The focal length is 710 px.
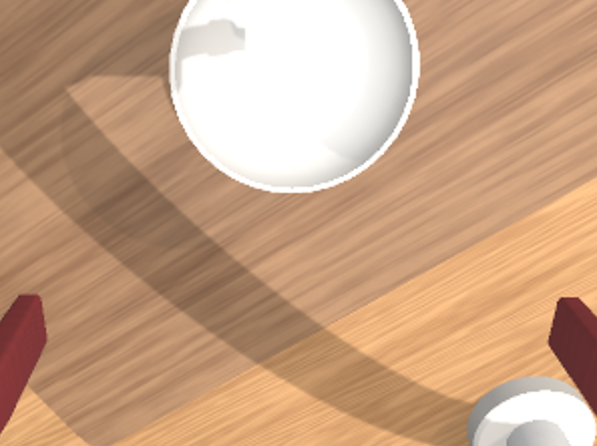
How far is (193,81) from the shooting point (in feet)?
1.328

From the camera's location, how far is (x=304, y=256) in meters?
0.475

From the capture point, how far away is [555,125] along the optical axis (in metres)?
0.446

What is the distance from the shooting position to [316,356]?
1.670 feet

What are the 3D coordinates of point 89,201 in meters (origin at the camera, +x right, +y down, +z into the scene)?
(-0.135, -0.014, 0.451)

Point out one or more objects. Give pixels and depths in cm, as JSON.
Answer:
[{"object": "bowl", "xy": [294, 67], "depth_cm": 41.9}]

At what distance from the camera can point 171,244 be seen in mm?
466

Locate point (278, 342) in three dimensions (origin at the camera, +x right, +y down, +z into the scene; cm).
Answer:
(-1.4, 8.6, 50.2)

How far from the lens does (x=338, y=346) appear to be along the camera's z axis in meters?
0.506

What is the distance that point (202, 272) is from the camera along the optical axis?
0.476m

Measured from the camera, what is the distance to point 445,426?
0.541 metres
